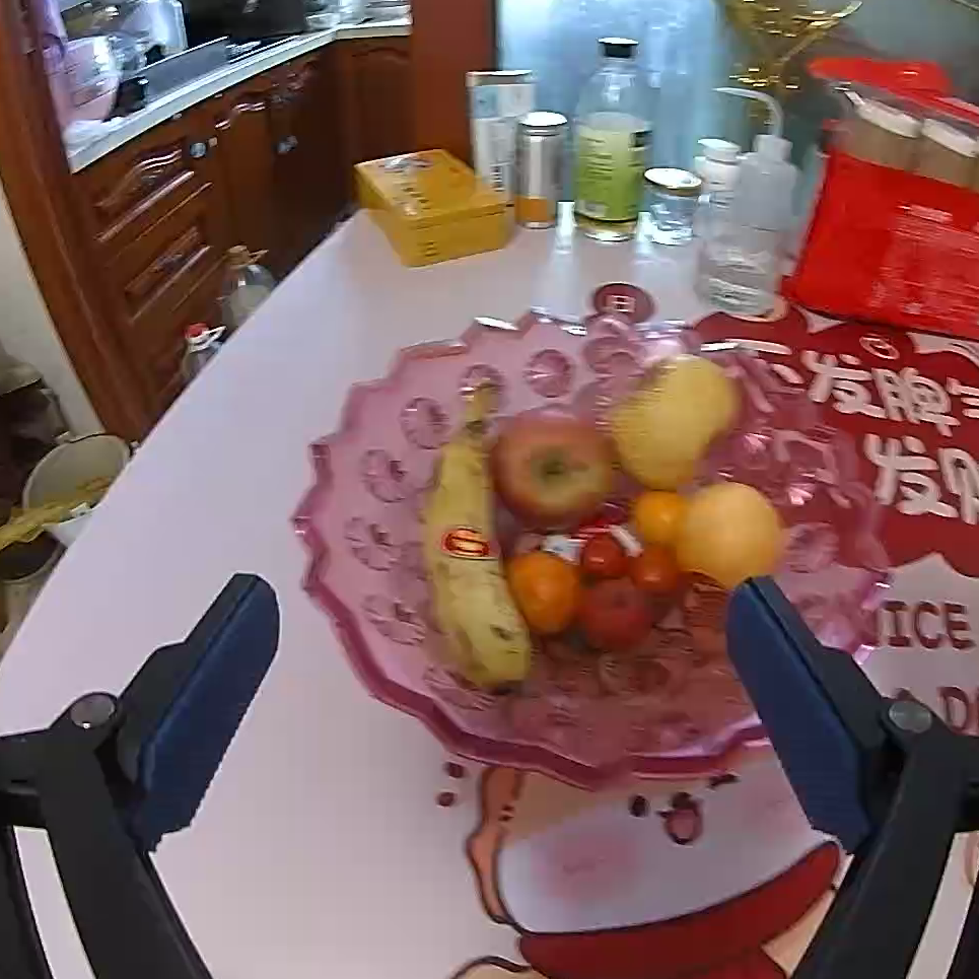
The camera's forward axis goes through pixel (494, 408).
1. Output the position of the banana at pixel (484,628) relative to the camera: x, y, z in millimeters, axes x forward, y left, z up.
(232, 4, -81)
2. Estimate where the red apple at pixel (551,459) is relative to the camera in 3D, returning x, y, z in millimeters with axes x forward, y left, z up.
(302, -27, -20)
